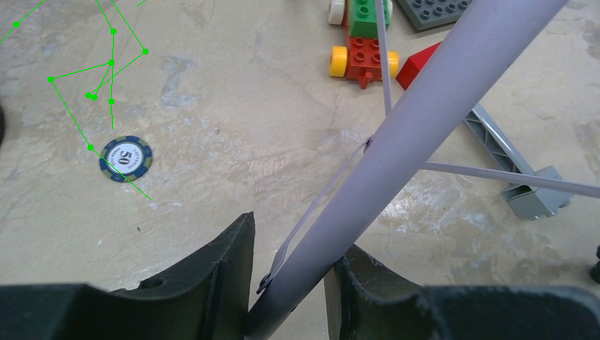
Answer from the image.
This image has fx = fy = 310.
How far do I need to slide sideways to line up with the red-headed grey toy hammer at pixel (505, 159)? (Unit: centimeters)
18.9 cm right
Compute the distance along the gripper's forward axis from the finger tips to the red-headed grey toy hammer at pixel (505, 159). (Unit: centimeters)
10.7 cm
